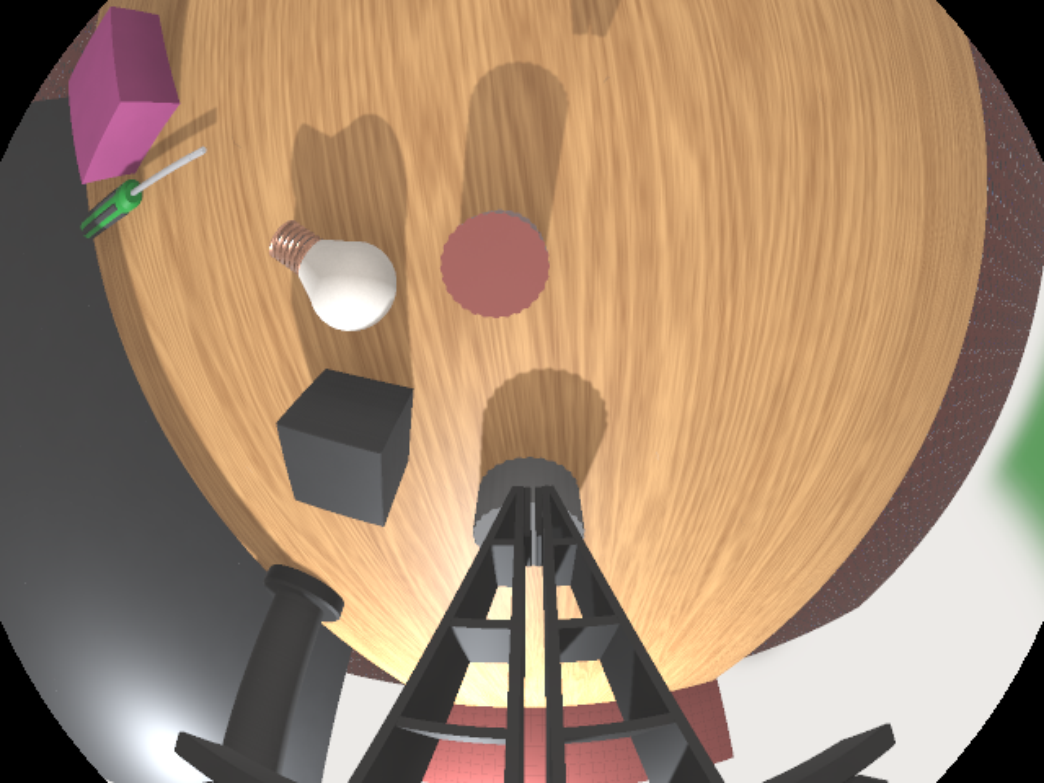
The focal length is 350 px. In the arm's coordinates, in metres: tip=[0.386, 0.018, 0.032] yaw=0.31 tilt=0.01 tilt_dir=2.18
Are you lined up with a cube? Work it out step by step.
Cube: pixel (348, 444)
Spot straight below the gripper: (530, 369)
Offset right in the image ~ -0.066 m
Offset up in the image ~ -0.004 m
Image right, in the arm's axes = (cos(yaw), sin(yaw)) = (cos(0.31), sin(0.31)) = (0.952, 0.305)
Image up, in the arm's axes = (-sin(yaw), cos(yaw)) = (-0.305, 0.952)
Move = offset right * image right + offset up * image up = -0.066 * (0.952, 0.305) + (-0.004) * (-0.305, 0.952) = (-0.062, -0.024) m
Target = tip + move = (0.386, 0.018) + (-0.062, -0.024) = (0.324, -0.006) m
Distance to move = sqrt((-0.062)**2 + (-0.024)**2) = 0.066 m
Lined up (within 0.02 m)? 0.066 >= 0.02, so no
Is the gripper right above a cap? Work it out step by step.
Cap: pixel (495, 263)
Spot straight below the gripper: (530, 369)
Offset right in the image ~ -0.009 m
Offset up in the image ~ 0.052 m
Image right, in the arm's axes = (cos(yaw), sin(yaw)) = (cos(0.31), sin(0.31)) = (0.952, 0.305)
Image up, in the arm's axes = (-sin(yaw), cos(yaw)) = (-0.305, 0.952)
Move = offset right * image right + offset up * image up = -0.009 * (0.952, 0.305) + 0.052 * (-0.305, 0.952) = (-0.024, 0.047) m
Target = tip + move = (0.386, 0.018) + (-0.024, 0.047) = (0.362, 0.065) m
Distance to move = sqrt((-0.024)**2 + 0.047**2) = 0.053 m
Lined up (within 0.02 m)? 0.053 >= 0.02, so no
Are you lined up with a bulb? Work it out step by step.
Bulb: pixel (338, 276)
Spot straight below the gripper: (530, 369)
Offset right in the image ~ -0.062 m
Offset up in the image ~ 0.053 m
Image right, in the arm's axes = (cos(yaw), sin(yaw)) = (cos(0.31), sin(0.31)) = (0.952, 0.305)
Image up, in the arm's axes = (-sin(yaw), cos(yaw)) = (-0.305, 0.952)
Move = offset right * image right + offset up * image up = -0.062 * (0.952, 0.305) + 0.053 * (-0.305, 0.952) = (-0.075, 0.032) m
Target = tip + move = (0.386, 0.018) + (-0.075, 0.032) = (0.311, 0.050) m
Distance to move = sqrt((-0.075)**2 + 0.032**2) = 0.082 m
Lined up (within 0.02 m)? 0.082 >= 0.02, so no
